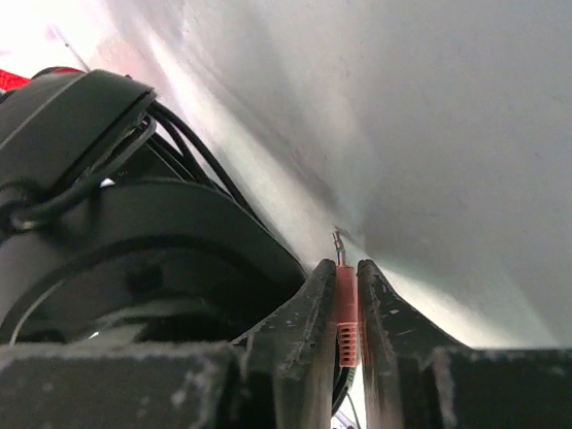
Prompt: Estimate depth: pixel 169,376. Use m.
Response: Around 0.034 m

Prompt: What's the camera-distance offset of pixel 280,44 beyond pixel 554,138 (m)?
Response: Around 0.052 m

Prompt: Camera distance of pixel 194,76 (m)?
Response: Around 0.191 m

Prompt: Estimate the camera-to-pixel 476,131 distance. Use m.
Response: Around 0.069 m

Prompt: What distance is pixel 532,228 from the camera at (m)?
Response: Around 0.071 m

